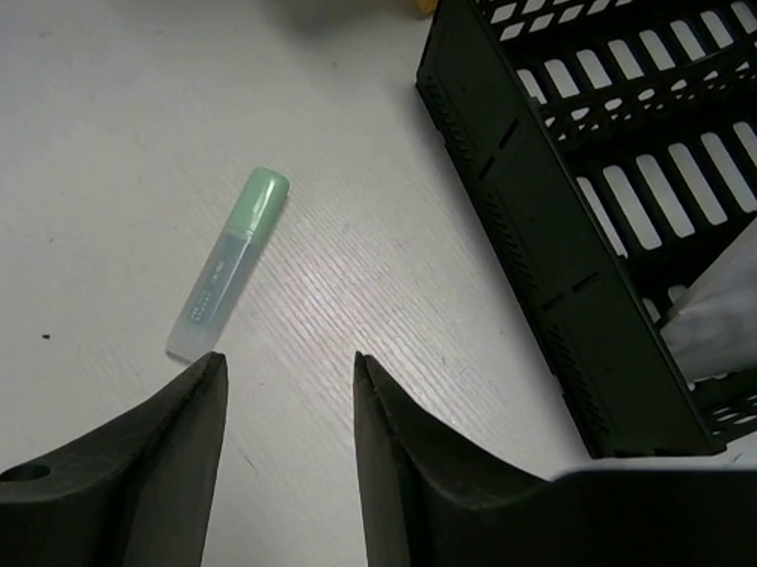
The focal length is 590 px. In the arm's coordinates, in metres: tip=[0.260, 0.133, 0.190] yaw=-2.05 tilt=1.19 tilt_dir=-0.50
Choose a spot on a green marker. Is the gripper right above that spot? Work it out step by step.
Green marker: pixel (255, 214)
Spot straight below the gripper: (288, 433)
Error right in the picture ≈ -0.021 m
Error up in the picture ≈ 0.120 m
Picture right, in the arm's axes = (cos(yaw), sin(yaw)) = (cos(-2.05), sin(-2.05)) = (-0.461, -0.887)
Picture up, in the arm's axes = (-sin(yaw), cos(yaw)) = (0.887, -0.461)
Move = error right × picture right + error up × picture up = -0.021 × (-0.461, -0.887) + 0.120 × (0.887, -0.461) = (0.116, -0.037) m
New position = tip + move = (0.260, 0.133) + (0.116, -0.037) = (0.376, 0.096) m
Length of the move = √(0.116² + (-0.037)²) = 0.122 m
Lined up (within 0.02 m)? 0.122 ≥ 0.02, so no
